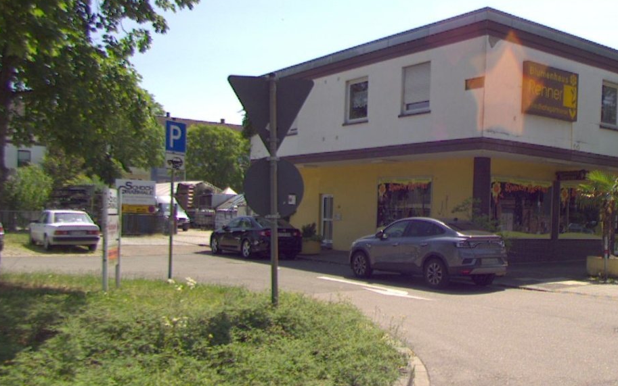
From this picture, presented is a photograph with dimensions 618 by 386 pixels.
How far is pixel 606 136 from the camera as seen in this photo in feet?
67.5

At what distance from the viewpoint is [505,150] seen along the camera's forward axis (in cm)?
1886

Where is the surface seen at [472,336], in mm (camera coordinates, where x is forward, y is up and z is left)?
(8764, -1857, -2192)

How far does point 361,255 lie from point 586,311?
272 inches

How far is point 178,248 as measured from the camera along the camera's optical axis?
93.2ft

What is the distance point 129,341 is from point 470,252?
10.1 meters

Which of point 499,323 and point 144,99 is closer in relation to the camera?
point 499,323

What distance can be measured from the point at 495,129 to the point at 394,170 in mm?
6667

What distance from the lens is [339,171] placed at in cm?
2736

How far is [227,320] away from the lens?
5883 millimetres

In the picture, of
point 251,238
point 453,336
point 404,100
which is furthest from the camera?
point 251,238

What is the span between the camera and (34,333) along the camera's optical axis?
5.50 metres

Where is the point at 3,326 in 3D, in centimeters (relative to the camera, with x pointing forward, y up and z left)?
(554, -100, 230)

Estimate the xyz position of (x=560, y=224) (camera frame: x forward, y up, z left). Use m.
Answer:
(23.62, -1.07, -9.21)

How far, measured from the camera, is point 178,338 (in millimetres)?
5701

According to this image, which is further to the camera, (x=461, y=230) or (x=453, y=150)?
(x=453, y=150)

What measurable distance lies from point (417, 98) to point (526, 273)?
6175mm

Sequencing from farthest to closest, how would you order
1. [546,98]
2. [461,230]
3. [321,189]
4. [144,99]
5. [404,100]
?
[321,189] > [404,100] > [546,98] > [461,230] > [144,99]

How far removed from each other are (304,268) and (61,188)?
125 feet

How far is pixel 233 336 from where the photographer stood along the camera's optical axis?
19.2 ft

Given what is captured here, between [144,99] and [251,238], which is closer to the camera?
[144,99]

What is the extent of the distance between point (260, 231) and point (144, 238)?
553 inches

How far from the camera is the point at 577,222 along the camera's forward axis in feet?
76.3
